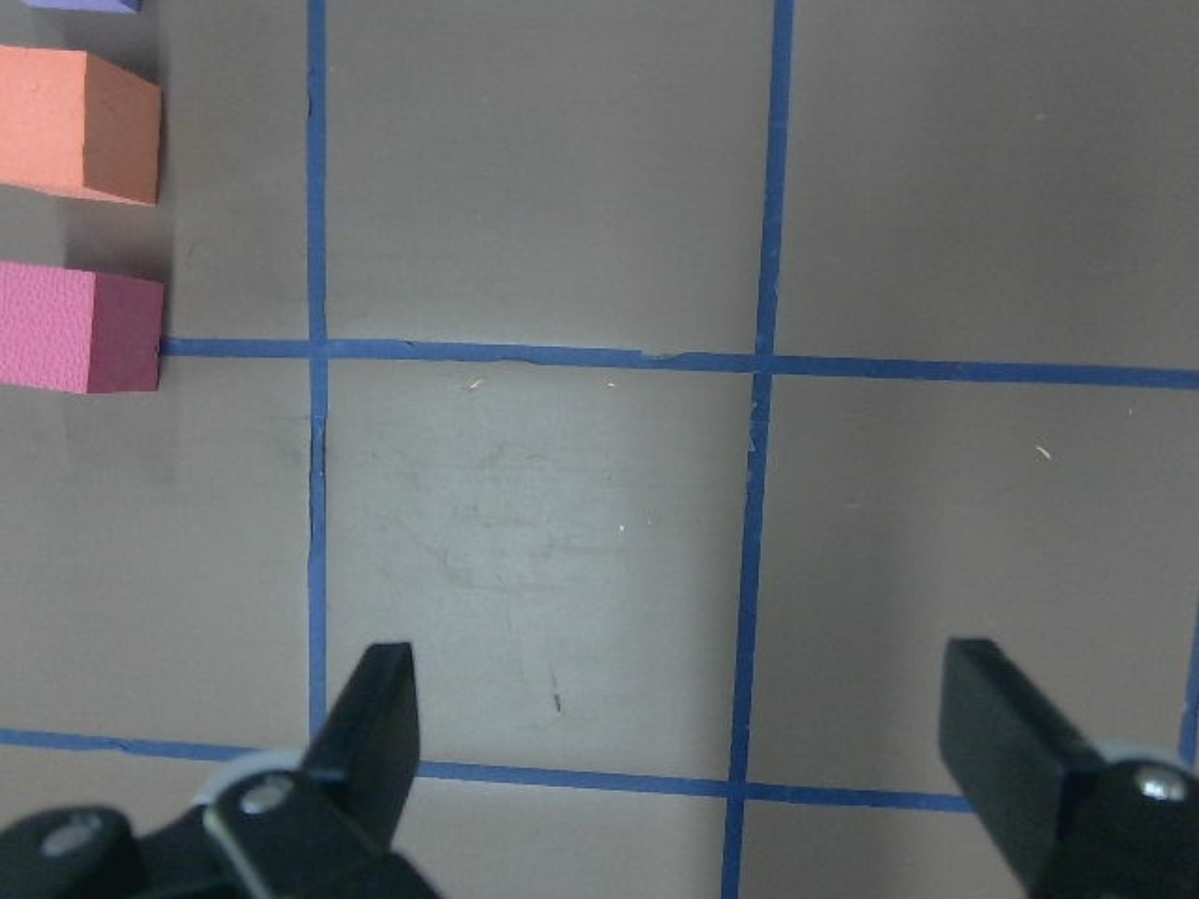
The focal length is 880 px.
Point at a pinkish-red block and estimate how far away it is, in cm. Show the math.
Position in the image: (79, 328)
Endpoints: (73, 393), (83, 271)
Apparent span = sqrt((83 - 73)^2 + (393 - 271)^2) = 122 px
Physical span ≈ 5.9 cm
Distance = focal length * physical span / apparent span = 880 * 5.9 / 122 = 42.6 cm
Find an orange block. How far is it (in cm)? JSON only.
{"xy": [75, 126], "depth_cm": 41.0}
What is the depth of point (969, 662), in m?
0.134
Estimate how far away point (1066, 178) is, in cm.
43.9
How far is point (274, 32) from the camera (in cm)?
45.7
